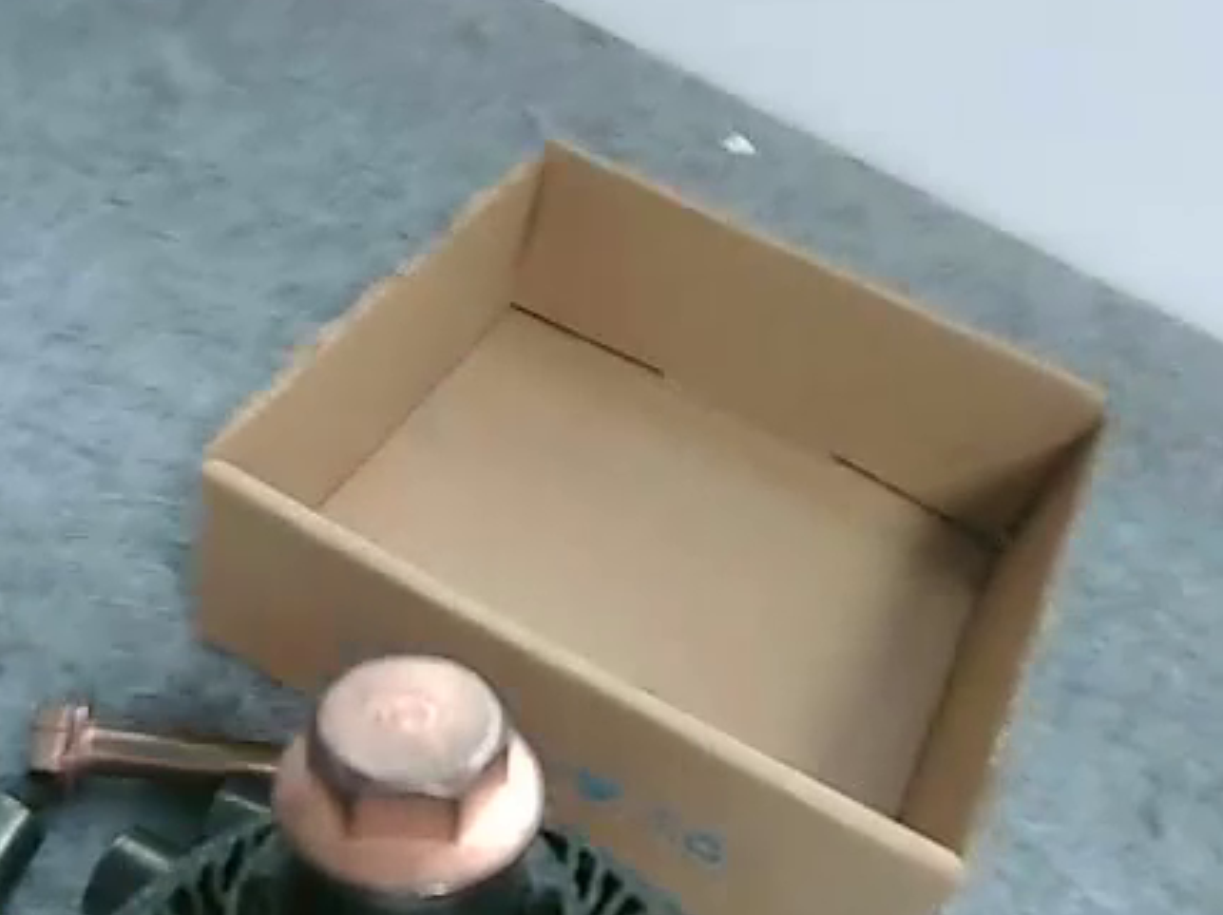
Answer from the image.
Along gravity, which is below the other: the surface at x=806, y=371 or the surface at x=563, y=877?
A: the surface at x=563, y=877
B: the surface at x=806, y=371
B
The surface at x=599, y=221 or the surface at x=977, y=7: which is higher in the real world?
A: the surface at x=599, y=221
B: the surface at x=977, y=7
B
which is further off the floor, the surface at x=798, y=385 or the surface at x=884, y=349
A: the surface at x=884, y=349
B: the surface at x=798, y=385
A
